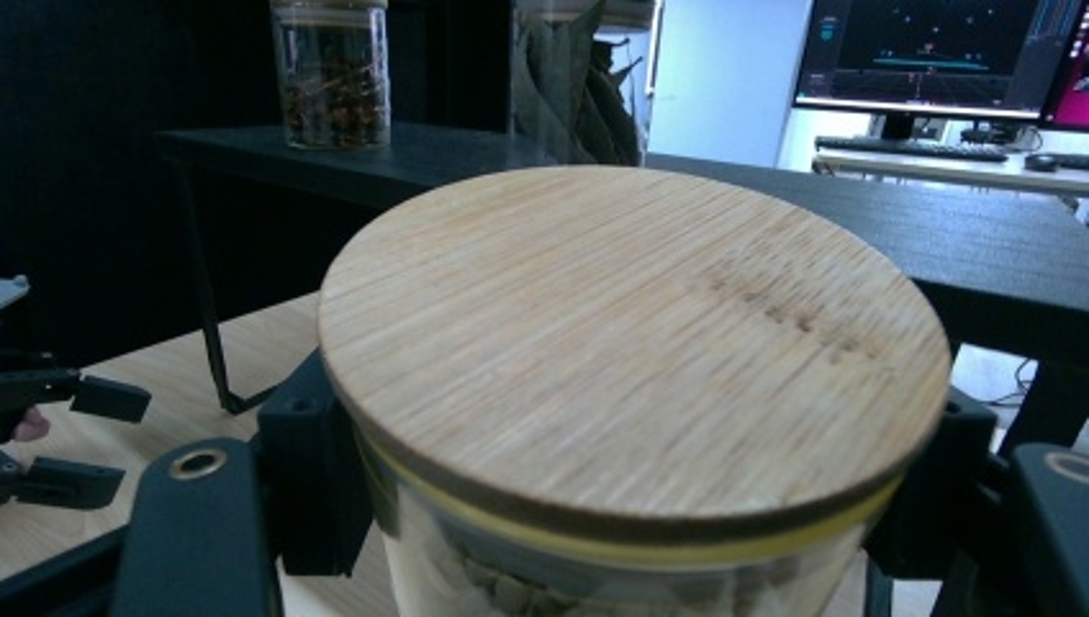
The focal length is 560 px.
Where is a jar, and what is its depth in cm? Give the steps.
Location: (327, 32)
Opposite edges: (277, 75), (385, 72)
Span in pixels = √((385 - 277)² + (75 - 72)²) = 108 px
Physical span ≈ 6.1 cm
Depth = focal length × physical span / span in pixels = 560 × 6.1 / 108 = 31.6 cm
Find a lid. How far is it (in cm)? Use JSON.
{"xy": [633, 356], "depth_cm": 6.9}
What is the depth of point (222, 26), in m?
1.164
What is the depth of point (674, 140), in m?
1.803
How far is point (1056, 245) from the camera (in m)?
0.201
